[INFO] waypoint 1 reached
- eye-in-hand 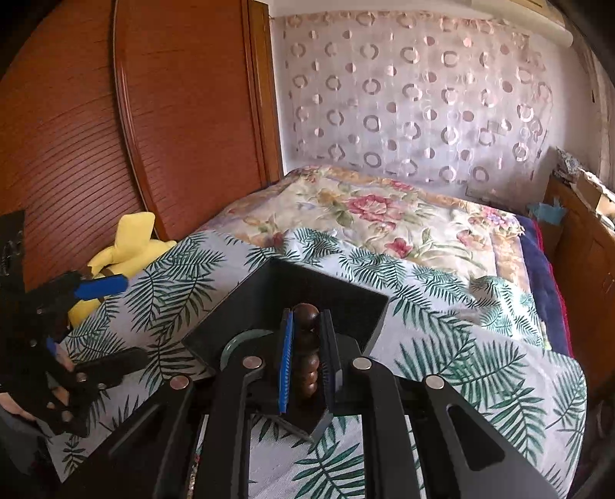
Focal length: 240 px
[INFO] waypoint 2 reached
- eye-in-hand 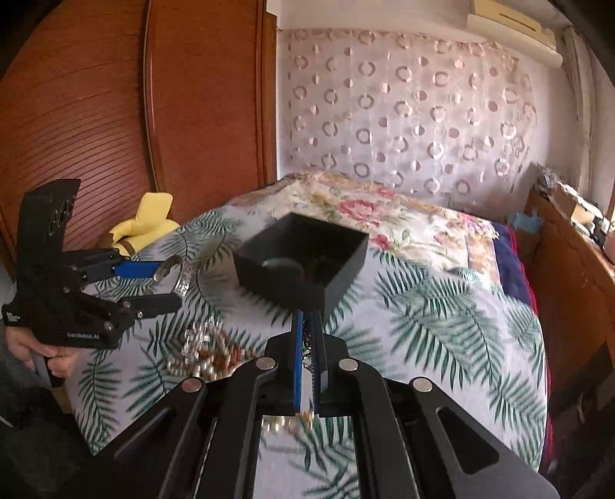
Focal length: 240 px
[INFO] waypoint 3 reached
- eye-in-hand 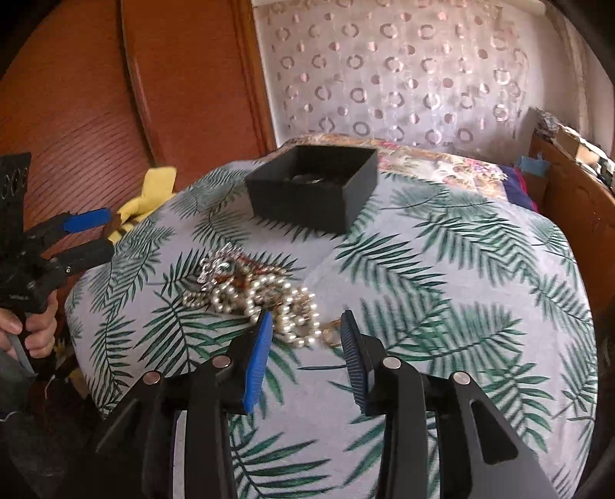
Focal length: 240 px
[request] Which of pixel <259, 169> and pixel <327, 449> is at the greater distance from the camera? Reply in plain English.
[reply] Pixel <259, 169> is deeper.
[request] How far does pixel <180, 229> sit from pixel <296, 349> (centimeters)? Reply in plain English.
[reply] 25.8 cm or so.
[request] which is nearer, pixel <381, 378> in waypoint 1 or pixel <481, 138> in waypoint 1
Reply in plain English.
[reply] It's pixel <381, 378> in waypoint 1.
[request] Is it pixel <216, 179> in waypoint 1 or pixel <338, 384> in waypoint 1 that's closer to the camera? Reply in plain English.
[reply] Pixel <338, 384> in waypoint 1 is closest.
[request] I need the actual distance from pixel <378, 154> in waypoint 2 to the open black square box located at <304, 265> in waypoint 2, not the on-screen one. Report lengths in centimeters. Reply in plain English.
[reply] It comes to 190.7 cm.
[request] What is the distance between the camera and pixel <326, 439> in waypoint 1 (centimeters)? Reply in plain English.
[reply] Around 14.7 cm.
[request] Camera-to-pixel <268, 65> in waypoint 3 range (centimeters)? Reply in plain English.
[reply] Roughly 170.5 cm from the viewpoint.
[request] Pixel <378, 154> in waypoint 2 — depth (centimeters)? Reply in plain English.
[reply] It's roughly 186.8 cm from the lens.
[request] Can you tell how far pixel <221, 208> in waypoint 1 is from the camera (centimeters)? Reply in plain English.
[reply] 110.7 cm.
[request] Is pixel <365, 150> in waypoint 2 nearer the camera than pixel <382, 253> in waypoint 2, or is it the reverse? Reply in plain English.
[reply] Pretty sure it's pixel <382, 253> in waypoint 2.
